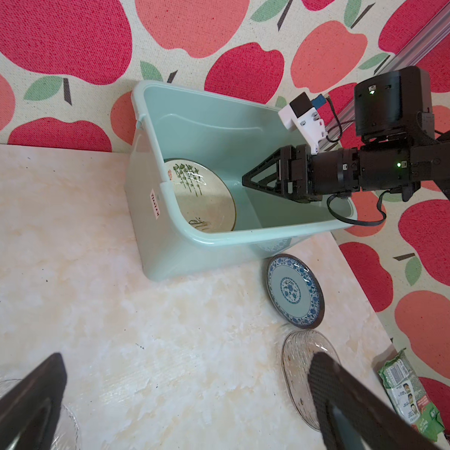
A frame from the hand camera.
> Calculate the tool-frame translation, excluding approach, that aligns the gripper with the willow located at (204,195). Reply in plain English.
To line the gripper up with the willow located at (204,195) in its own frame, it should move 1.5 inches to the right and 4.0 inches down.
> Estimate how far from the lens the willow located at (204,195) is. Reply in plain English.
The willow located at (204,195) appears at a camera distance of 20.3 inches.
